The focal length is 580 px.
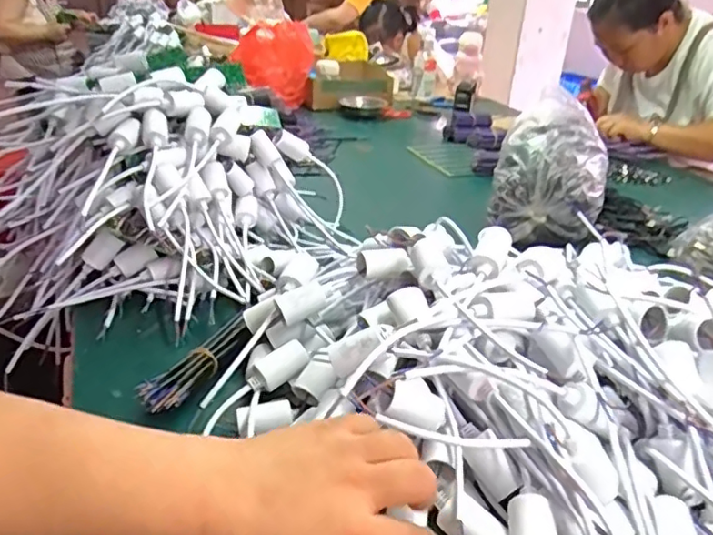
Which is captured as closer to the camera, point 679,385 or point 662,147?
point 679,385

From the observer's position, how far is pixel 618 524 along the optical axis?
0.369 metres

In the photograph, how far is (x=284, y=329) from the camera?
0.538 m

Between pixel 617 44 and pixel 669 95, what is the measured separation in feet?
0.703

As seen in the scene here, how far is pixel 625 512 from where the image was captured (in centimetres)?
37.3

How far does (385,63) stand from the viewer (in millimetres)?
1931

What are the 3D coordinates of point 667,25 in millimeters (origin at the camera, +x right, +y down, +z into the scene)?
(728, -566, 1345)

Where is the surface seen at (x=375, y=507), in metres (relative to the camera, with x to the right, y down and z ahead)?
(0.010, 0.134, 0.325)

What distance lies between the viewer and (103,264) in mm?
664

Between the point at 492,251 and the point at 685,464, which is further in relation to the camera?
the point at 492,251

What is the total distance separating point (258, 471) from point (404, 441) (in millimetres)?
90

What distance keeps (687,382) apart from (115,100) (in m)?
0.637

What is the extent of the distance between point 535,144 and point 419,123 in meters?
0.846

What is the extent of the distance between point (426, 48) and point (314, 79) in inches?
16.26

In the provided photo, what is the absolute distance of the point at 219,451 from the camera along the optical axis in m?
0.323

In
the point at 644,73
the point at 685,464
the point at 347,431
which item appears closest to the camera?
the point at 347,431

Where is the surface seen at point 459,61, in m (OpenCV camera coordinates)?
(0.322, -0.643, 1.806)

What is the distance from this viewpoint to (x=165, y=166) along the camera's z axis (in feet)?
2.184

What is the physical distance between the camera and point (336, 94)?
1660mm

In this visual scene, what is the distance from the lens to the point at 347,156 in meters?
1.251

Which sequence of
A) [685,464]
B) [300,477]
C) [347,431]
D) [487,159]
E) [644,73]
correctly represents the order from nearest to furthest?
[300,477]
[347,431]
[685,464]
[487,159]
[644,73]

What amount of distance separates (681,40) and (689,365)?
127.4 cm

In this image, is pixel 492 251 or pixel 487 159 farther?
pixel 487 159
